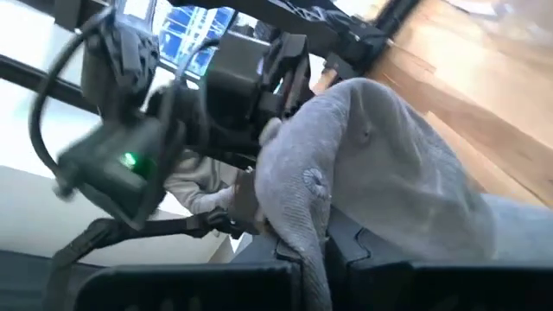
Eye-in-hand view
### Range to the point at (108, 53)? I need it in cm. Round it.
Roughly 23 centimeters.

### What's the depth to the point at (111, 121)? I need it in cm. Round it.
That's 23 centimeters.

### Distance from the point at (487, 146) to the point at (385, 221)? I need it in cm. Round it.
Roughly 28 centimeters in a straight line.

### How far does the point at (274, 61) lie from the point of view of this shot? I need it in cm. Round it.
Around 25 centimeters.

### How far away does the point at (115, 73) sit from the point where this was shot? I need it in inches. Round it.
Depth: 9 inches.

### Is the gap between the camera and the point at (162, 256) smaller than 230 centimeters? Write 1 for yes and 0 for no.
0

